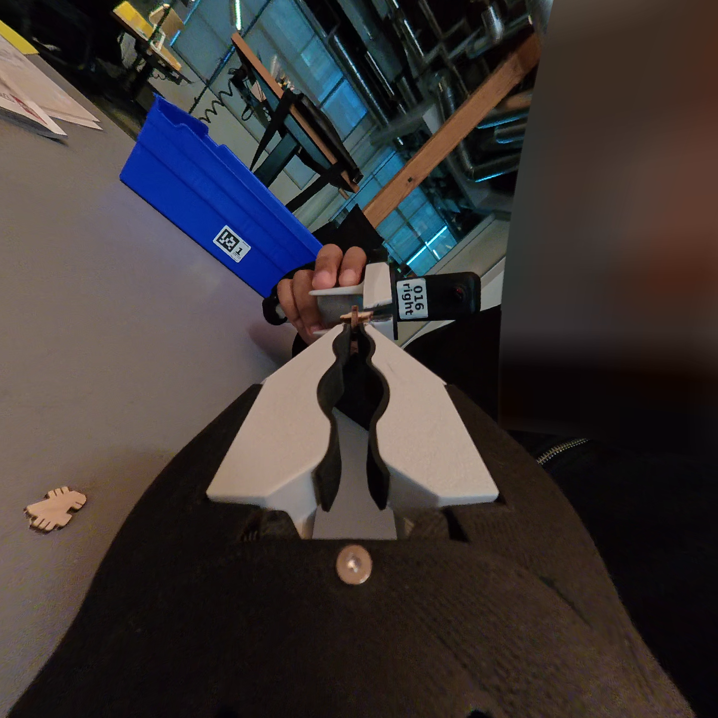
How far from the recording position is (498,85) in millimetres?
2409

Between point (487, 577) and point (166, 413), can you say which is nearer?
point (487, 577)

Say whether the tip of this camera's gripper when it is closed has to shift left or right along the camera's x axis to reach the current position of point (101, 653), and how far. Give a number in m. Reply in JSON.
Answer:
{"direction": "left", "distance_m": 0.036}

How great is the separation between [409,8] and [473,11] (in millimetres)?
920

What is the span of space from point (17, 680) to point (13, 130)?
1.313 feet

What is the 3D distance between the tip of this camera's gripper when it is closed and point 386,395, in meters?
0.064

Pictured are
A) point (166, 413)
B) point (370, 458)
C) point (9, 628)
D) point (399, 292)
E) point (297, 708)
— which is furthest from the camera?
point (370, 458)

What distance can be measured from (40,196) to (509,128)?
3373mm

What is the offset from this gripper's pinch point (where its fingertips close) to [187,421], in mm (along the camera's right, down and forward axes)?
(-111, 55, 42)

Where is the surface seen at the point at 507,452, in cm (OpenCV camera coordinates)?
(3.7, 2.3, 7.5)

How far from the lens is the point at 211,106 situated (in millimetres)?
4454

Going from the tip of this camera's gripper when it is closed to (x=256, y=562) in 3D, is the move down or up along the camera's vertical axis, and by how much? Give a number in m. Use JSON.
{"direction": "down", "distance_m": 0.048}

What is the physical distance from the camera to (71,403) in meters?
0.149

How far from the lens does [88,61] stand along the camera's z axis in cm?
173.6

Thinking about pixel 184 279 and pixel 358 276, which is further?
pixel 184 279

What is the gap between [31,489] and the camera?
11.7cm

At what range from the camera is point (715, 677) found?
0.519ft

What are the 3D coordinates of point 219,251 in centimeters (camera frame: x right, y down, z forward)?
(-19.0, -14.6, 41.2)

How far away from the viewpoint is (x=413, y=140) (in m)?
4.617

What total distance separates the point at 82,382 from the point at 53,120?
0.338m

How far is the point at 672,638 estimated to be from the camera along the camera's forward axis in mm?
174

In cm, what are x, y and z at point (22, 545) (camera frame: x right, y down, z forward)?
(-11.8, 6.5, 10.5)

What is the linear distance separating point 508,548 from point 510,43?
392.0 centimetres

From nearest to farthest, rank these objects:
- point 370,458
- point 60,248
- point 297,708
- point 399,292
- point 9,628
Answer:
point 297,708
point 9,628
point 60,248
point 399,292
point 370,458

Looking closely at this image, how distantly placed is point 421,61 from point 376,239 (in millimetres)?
2625

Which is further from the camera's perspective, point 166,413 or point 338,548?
point 166,413

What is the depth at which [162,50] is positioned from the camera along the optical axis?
3.058 meters
